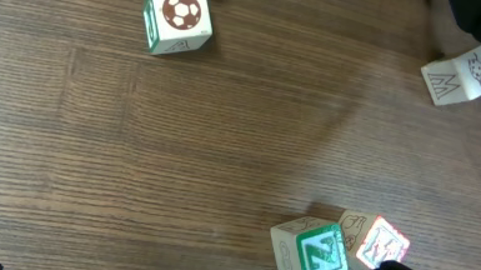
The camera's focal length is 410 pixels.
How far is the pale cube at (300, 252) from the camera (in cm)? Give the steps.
Physical span ≈ 3.9 cm
Endpoints: (276, 258), (342, 243)
Span in pixels = √((342 - 276)² + (258 - 243)²) = 68 px
Depth = focal length · physical span / span in pixels = 410 · 3.9 / 68 = 23.5 cm
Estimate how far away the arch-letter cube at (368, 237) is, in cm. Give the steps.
Physical span ≈ 3.1 cm
Endpoints: (345, 243), (396, 230)
Span in pixels = √((396 - 345)² + (243 - 230)²) = 53 px
Depth = focal length · physical span / span in pixels = 410 · 3.1 / 53 = 24.0 cm
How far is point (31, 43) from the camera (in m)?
0.229
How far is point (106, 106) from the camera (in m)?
0.236
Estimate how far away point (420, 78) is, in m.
0.294
